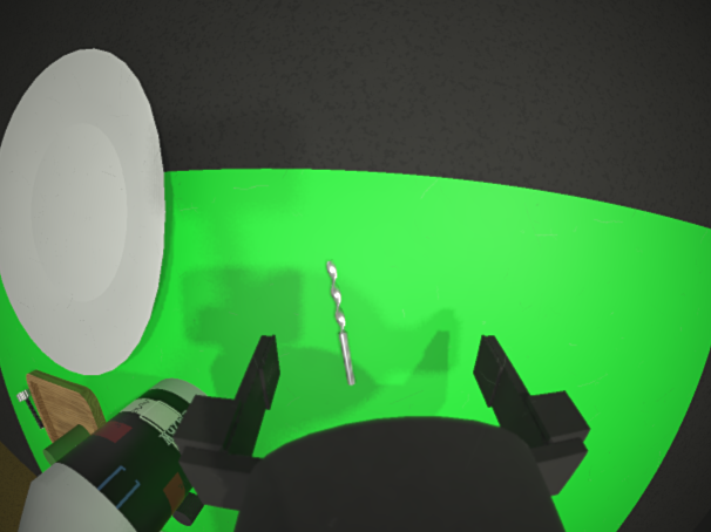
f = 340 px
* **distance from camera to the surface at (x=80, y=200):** 17 centimetres
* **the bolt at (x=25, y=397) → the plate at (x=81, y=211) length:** 23 centimetres
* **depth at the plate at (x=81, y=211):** 17 centimetres
